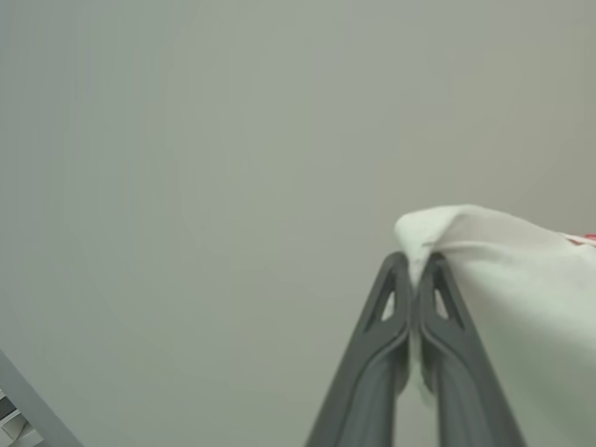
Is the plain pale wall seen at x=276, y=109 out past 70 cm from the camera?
No.
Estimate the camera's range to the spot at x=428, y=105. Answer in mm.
About 360 mm.
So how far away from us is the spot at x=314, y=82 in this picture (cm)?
About 36.1 cm.
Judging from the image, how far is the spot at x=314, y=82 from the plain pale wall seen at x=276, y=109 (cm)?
About 3.9 cm.
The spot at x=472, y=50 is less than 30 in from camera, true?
Yes.
